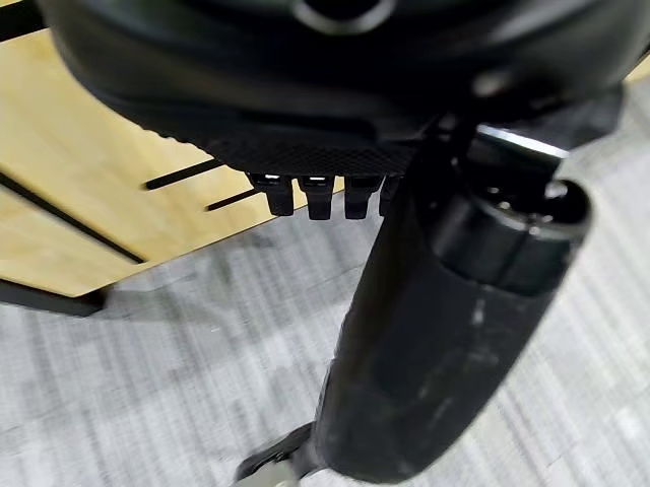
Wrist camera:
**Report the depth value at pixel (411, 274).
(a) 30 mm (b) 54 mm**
(b) 54 mm

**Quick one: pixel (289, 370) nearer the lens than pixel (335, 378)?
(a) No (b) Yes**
(a) No

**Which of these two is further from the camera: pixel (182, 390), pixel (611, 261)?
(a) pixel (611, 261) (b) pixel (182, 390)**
(a) pixel (611, 261)

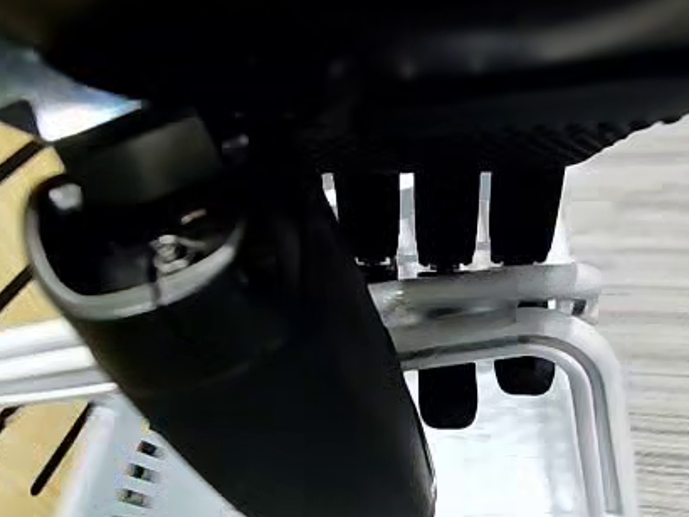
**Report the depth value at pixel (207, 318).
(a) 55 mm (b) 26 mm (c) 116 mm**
(a) 55 mm

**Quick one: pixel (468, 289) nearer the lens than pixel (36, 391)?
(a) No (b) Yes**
(b) Yes

